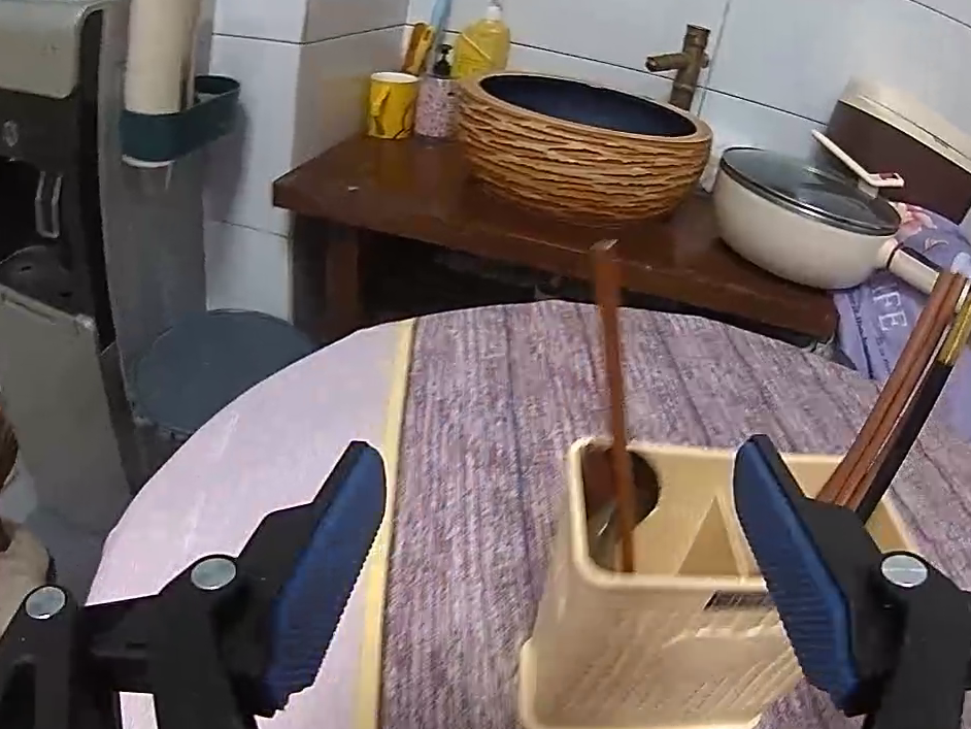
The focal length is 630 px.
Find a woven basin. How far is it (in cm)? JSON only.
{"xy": [571, 147], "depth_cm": 77.4}
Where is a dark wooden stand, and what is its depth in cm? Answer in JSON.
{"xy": [410, 190], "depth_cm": 86.6}
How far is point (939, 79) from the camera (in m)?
1.060
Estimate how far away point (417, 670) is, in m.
0.281
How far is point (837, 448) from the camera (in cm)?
52.2
